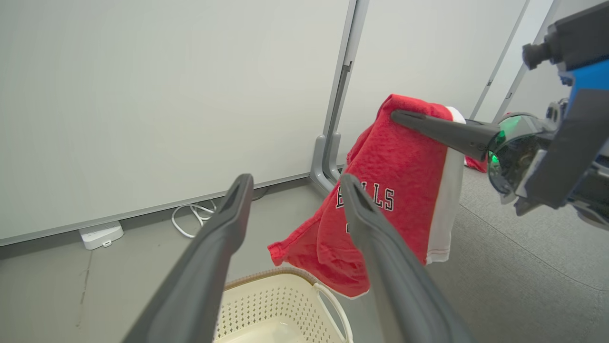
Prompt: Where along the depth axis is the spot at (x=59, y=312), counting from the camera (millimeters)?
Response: Around 457 mm.

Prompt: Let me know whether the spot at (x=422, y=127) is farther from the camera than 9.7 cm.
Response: Yes.

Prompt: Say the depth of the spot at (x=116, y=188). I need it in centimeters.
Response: Around 57.8 cm.

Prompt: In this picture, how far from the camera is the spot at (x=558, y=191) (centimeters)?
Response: Around 12.0 cm.

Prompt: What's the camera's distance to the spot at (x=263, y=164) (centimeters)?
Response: Around 78.5 cm.

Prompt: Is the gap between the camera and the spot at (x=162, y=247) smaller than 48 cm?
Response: No.

